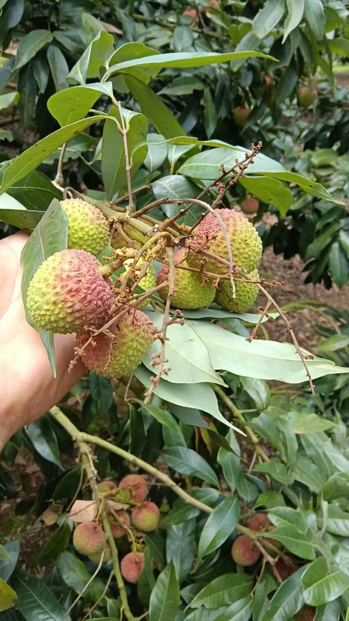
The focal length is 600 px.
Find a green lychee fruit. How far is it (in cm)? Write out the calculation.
Position in the image: (69, 293)
Endpoints: (29, 314), (101, 275)
Apparent size = √((101 − 29)² + (314 − 275)²) = 82 px
Real size ≈ 3.5 cm
Depth = focal length × real size ÷ apparent size = 600 × 3.5 ÷ 82 = 25.6 cm
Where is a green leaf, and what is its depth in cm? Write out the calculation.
Position in the image: (118, 149)
Endpoints: (110, 199), (131, 111)
Apparent size = √((131 − 110)² + (199 − 111)²) = 90 px
Real size ≈ 4.8 cm
Depth = focal length × real size ÷ apparent size = 600 × 4.8 ÷ 90 = 32.0 cm
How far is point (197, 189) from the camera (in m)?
0.33
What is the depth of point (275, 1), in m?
0.41
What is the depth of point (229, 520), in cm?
37.3
